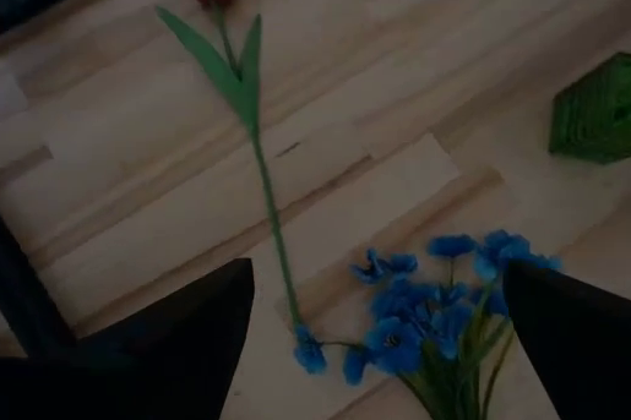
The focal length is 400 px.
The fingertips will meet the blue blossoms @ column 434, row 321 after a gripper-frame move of 2.0in to the right, 4.4in down and 5.3in forward.
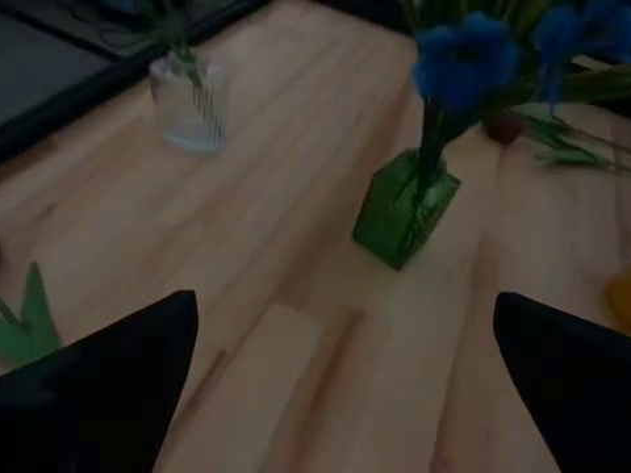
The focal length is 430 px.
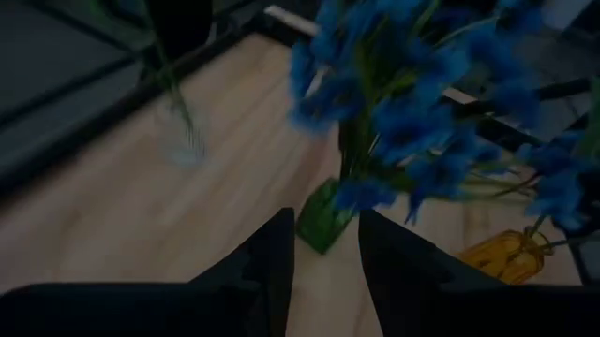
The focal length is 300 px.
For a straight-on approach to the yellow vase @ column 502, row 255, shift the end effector 9.1in to the right and 6.4in down.
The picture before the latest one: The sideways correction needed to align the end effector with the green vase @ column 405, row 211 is 2.3in to the right.
